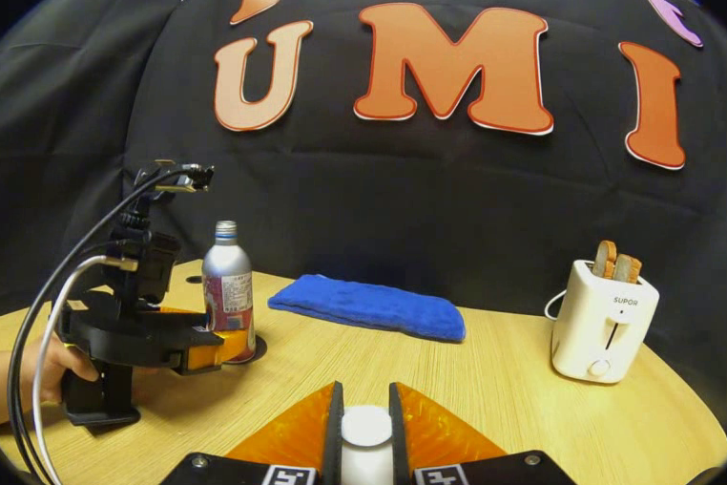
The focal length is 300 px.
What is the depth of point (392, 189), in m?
0.57
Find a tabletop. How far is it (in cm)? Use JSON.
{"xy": [511, 380], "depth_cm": 35.0}
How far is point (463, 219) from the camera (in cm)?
53.8
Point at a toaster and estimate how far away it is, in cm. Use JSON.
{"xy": [603, 332], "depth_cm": 28.7}
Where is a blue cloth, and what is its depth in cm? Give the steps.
Position in the image: (369, 308)
Edges: (280, 290), (464, 323)
Size in pixels = √((464 − 280)² + (323 − 290)²) = 187 px
Physical size ≈ 35.4 cm
Depth = focal length × physical size ÷ size in pixels = 300 × 35.4 ÷ 187 = 56.8 cm
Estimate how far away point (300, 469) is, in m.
0.07
